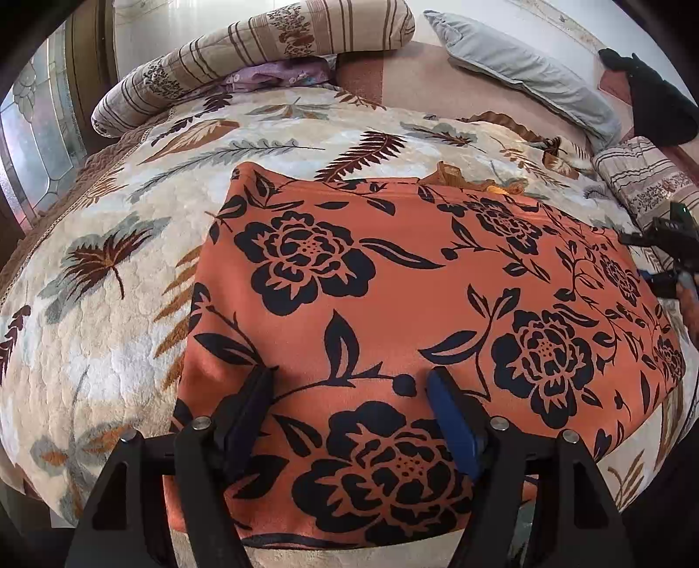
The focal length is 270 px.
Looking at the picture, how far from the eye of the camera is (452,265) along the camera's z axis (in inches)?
6.11

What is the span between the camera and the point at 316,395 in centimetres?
10.5

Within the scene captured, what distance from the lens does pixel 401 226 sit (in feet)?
0.567

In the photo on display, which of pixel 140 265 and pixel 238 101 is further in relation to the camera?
pixel 238 101

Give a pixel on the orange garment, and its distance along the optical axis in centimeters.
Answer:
[393,280], 14.2 centimeters

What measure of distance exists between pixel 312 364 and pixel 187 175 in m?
0.277

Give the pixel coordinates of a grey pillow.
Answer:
(524, 66)

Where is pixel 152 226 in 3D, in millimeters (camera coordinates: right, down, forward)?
(-175, -66, 187)

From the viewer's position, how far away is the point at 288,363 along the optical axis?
0.361ft

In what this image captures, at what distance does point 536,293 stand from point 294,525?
0.186 m

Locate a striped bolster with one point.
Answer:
(245,53)

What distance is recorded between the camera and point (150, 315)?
136mm

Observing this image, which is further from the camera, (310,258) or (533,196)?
(533,196)

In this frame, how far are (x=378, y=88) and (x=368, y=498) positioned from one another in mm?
659

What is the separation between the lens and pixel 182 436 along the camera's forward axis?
0.062 m

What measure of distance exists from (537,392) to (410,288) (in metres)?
0.089

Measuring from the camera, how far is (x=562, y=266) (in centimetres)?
17.5

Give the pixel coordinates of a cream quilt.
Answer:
(144,280)

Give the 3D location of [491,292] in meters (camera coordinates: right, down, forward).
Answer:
(0.086, -0.005, 0.145)

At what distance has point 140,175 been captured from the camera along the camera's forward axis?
0.844 feet

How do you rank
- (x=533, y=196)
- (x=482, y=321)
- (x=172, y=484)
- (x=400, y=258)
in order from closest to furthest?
(x=172, y=484) < (x=482, y=321) < (x=400, y=258) < (x=533, y=196)
